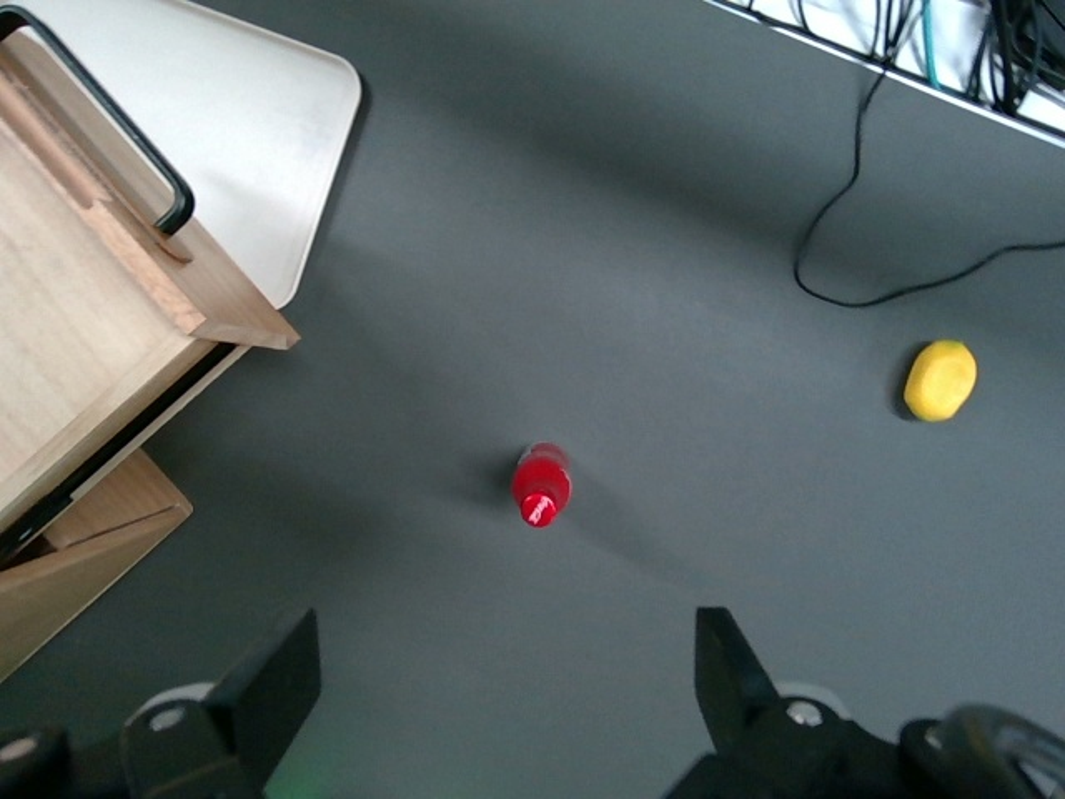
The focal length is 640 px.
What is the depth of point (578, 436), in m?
0.67
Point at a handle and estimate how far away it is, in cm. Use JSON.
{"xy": [133, 133], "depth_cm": 39.6}
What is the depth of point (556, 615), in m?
0.68
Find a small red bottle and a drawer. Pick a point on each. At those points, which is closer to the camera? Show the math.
Small red bottle: pixel (541, 483), depth ≈ 51.6 cm
Drawer: pixel (84, 333), depth ≈ 45.7 cm
Compare the depths: 45.7 < 51.6
Closer: drawer
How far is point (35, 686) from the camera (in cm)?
69.8
